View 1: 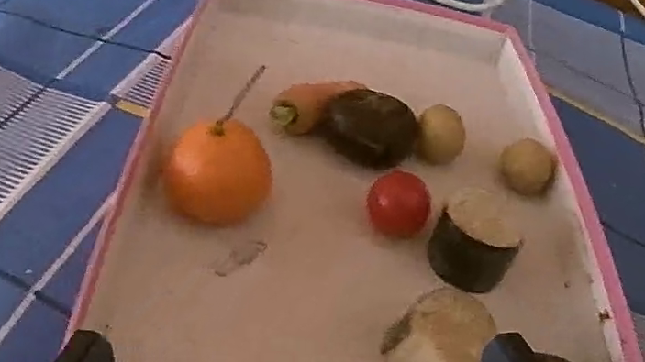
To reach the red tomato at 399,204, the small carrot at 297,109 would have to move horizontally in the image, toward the right.
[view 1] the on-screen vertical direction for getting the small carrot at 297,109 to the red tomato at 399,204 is down
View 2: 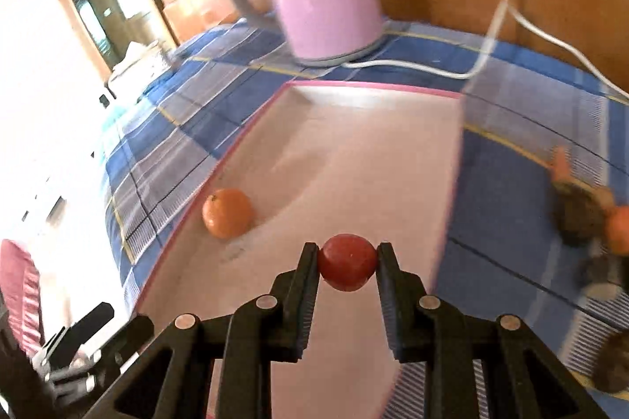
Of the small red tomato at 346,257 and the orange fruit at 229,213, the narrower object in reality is the small red tomato.
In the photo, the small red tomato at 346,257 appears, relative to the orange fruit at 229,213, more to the right.
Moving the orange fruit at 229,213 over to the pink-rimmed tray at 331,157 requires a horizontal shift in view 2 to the right.
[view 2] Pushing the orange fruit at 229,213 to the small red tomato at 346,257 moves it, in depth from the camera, closer
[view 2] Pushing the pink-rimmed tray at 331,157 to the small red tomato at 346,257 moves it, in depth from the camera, closer
